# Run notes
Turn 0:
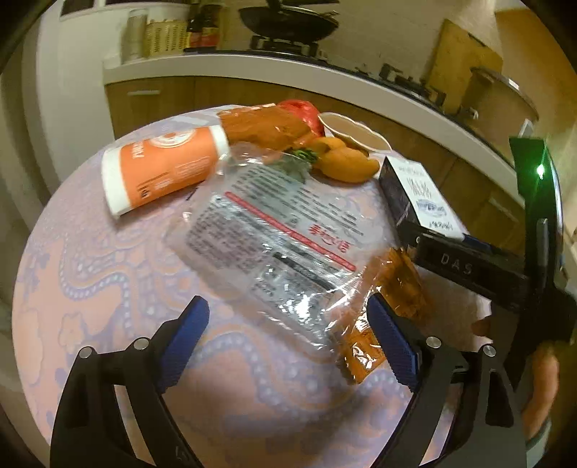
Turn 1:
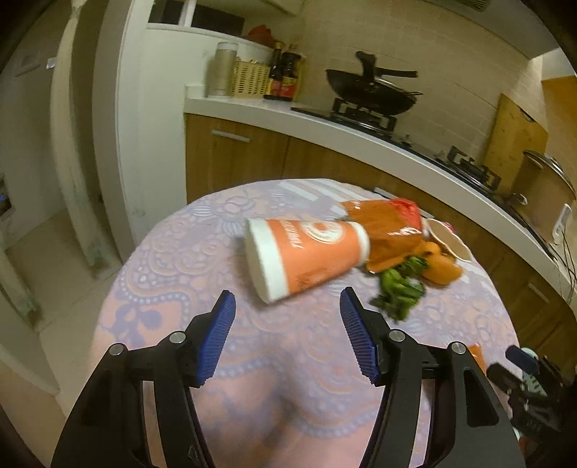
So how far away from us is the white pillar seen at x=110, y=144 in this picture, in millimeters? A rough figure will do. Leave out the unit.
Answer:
450
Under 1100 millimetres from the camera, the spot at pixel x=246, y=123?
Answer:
yep
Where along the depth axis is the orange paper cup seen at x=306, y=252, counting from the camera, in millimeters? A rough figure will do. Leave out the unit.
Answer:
194
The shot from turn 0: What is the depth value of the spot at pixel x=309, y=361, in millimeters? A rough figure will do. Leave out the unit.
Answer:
125
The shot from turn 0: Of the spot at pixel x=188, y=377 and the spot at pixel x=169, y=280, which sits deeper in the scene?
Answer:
spot at pixel x=169, y=280
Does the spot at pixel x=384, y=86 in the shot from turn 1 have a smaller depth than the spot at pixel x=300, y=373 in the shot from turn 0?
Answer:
nope
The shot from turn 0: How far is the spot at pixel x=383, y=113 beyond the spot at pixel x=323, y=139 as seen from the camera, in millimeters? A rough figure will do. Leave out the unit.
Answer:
100
